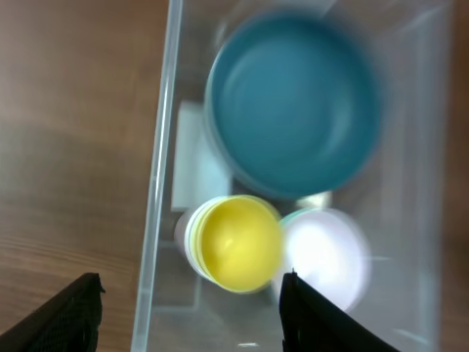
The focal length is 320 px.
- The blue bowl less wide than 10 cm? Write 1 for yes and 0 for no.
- 0
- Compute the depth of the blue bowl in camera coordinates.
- 37.1 cm
